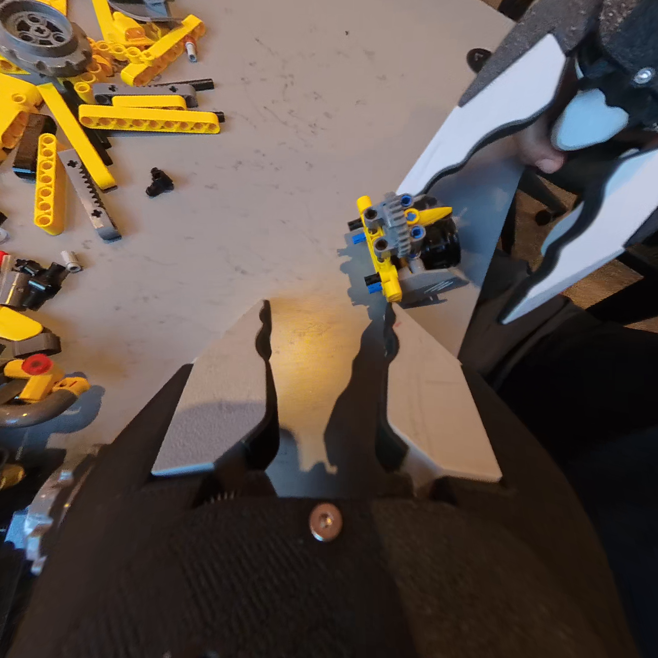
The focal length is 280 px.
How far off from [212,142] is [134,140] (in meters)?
0.044

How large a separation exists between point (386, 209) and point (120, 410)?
15.4cm

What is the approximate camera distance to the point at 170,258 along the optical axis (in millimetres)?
151

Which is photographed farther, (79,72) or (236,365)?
(79,72)

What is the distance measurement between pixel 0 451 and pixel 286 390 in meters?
0.102

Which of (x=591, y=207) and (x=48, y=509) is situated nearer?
(x=48, y=509)

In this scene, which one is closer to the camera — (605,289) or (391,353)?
(391,353)

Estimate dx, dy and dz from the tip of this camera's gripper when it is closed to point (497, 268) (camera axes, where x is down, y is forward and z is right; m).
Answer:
(-0.051, 0.146, 0.182)

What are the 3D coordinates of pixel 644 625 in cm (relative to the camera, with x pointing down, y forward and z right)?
(13.7, 12.8, 14.6)

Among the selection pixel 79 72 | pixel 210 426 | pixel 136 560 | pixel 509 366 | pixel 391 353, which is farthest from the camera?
pixel 509 366

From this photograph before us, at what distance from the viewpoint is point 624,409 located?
0.169 metres

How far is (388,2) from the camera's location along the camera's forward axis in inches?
9.19

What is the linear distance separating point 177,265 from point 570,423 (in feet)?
0.876

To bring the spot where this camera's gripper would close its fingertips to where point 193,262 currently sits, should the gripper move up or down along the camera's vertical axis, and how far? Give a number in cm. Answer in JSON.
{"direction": "up", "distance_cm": 2.2}

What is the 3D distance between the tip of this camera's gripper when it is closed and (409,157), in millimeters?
131

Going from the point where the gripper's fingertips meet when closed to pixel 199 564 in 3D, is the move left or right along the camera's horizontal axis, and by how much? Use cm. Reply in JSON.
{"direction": "left", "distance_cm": 2.1}

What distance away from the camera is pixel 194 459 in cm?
6.4

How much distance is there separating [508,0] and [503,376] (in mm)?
859

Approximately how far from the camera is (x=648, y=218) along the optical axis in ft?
0.421

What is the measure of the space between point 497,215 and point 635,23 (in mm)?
98

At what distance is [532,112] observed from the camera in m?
0.133

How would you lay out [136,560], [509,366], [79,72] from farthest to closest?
[509,366] → [79,72] → [136,560]

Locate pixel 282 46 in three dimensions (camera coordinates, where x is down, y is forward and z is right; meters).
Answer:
(-0.205, 0.201, -0.034)

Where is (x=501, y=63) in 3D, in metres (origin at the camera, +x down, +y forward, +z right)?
(-0.126, 0.131, 0.082)

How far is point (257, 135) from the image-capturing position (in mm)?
179

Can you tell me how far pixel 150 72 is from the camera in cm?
17.2

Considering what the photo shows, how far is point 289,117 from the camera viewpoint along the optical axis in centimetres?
18.7
